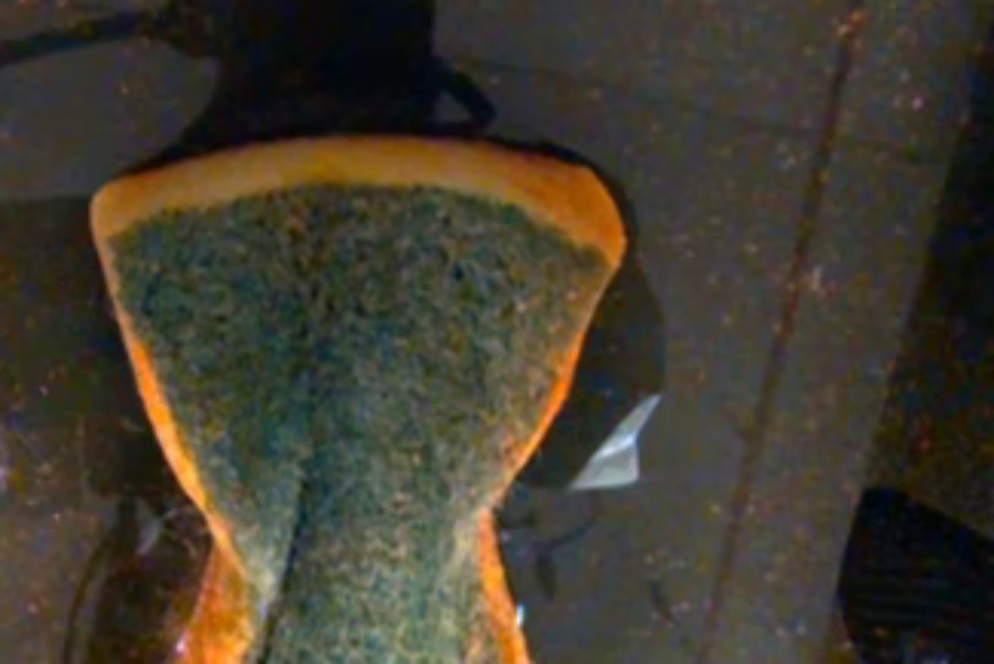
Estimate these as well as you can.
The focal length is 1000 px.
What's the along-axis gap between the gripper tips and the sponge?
About 0.6 inches.
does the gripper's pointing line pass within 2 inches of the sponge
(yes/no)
Yes.
